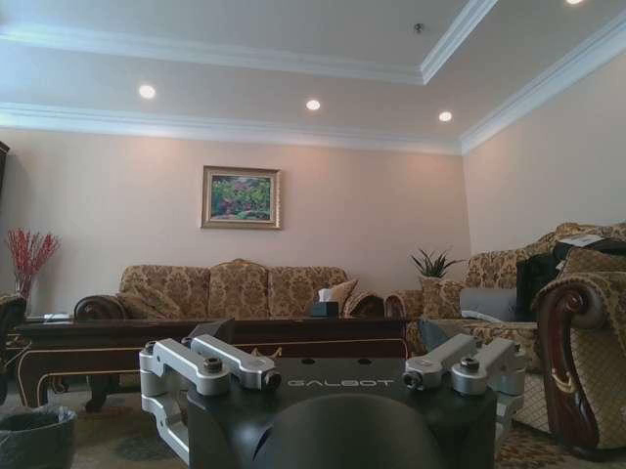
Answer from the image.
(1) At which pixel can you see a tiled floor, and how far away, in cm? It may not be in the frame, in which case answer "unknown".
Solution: unknown
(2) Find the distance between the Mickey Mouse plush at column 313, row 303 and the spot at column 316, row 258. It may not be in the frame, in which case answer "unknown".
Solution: unknown
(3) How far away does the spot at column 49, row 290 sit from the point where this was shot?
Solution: around 334 cm
